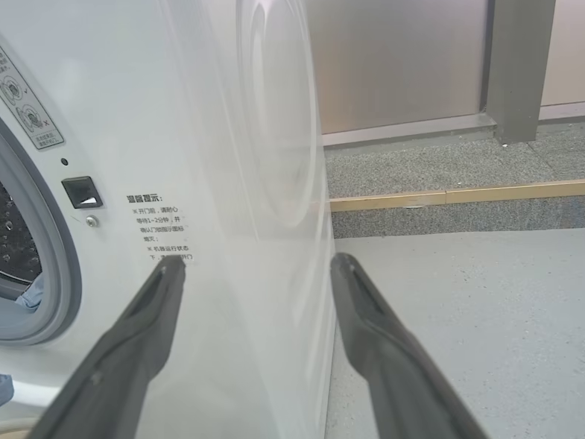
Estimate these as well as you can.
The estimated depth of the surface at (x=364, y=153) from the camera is 113.2 cm.
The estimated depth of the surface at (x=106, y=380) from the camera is 6.6 cm.
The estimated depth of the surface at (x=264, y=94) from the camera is 30.6 cm.
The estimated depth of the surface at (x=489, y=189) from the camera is 87.2 cm.
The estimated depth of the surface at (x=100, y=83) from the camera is 17.6 cm.
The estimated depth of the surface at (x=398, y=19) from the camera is 103.5 cm.
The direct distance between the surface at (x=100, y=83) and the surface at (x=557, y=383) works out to 71.7 cm.
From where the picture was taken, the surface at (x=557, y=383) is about 58.3 cm away.
